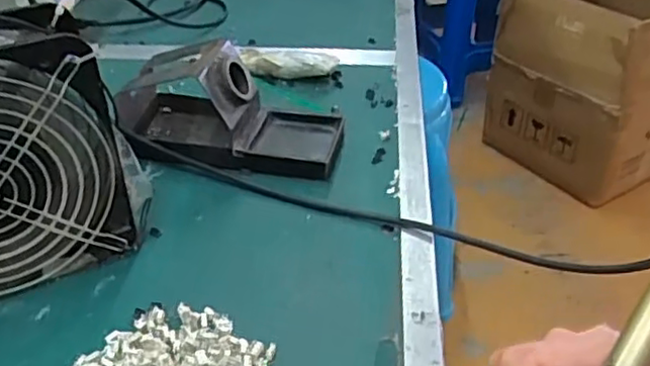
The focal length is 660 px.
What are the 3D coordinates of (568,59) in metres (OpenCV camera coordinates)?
(0.571, -0.292, 1.573)

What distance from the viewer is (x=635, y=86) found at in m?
1.51

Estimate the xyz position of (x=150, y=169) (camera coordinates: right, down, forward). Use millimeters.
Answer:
(-131, -10, 485)

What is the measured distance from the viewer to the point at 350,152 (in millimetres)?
503

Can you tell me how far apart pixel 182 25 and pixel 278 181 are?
0.28m

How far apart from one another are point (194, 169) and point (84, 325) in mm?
151

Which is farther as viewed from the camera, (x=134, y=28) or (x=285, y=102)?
(x=134, y=28)

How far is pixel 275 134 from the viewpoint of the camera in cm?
52.0

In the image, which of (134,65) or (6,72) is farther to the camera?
(134,65)

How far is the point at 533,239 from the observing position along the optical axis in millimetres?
1608

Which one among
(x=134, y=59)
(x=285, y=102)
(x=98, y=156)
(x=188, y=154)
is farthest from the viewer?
(x=134, y=59)

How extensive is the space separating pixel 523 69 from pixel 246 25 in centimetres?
113.0

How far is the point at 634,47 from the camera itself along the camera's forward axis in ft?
4.73

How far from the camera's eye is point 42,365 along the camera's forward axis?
1.129 feet

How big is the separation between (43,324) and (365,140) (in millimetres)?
266

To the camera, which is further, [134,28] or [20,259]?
[134,28]

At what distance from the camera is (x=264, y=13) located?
71.9 centimetres

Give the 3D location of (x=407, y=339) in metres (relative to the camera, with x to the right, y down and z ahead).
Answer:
(0.044, 0.083, 0.354)

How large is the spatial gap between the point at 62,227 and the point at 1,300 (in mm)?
58

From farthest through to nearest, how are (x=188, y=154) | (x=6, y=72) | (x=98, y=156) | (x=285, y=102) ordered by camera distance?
1. (x=285, y=102)
2. (x=188, y=154)
3. (x=98, y=156)
4. (x=6, y=72)

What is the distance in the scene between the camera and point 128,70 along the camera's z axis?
24.54 inches

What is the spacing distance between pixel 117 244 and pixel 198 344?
0.314 feet

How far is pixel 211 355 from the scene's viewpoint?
0.34 metres
